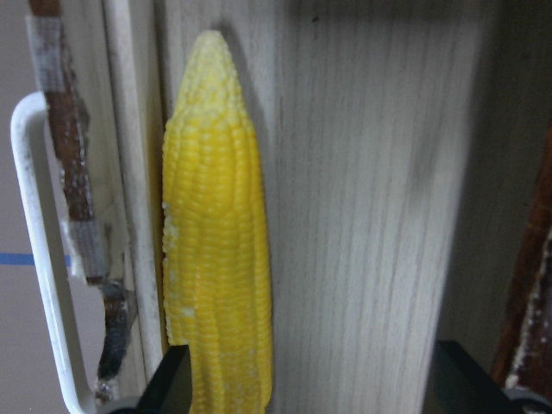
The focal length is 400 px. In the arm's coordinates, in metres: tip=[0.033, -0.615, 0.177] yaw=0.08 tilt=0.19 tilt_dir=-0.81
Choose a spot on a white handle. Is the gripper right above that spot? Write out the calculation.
White handle: at (29, 114)
Going straight down, the gripper lands at: (286, 279)
Offset right in the image ≈ -0.105 m
Offset up in the image ≈ 0.095 m
Image right, in the arm's axes = (cos(yaw), sin(yaw)) = (cos(0.08), sin(0.08)) = (0.997, 0.080)
Image up, in the arm's axes = (-sin(yaw), cos(yaw)) = (-0.080, 0.997)
Move = offset right × image right + offset up × image up = -0.105 × (0.997, 0.080) + 0.095 × (-0.080, 0.997) = (-0.112, 0.086) m
New position = tip + move = (0.033, -0.615) + (-0.112, 0.086) = (-0.079, -0.529) m
Distance to move = √((-0.112)² + 0.086²) = 0.141 m
Lined up (within 0.02 m)? 0.141 ≥ 0.02, so no
